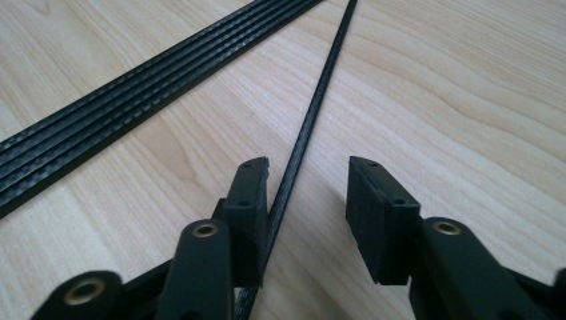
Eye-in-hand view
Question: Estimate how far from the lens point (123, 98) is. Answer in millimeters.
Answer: Estimated at 131 mm.

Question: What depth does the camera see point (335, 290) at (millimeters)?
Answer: Maybe 97 mm.

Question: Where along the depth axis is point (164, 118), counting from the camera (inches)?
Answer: Maybe 5.1 in.

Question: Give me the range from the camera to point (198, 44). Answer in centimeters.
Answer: 14.7 cm, roughly.

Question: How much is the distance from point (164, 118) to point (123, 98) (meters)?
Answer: Somewhere around 0.021 m.

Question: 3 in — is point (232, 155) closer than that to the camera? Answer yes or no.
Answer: no

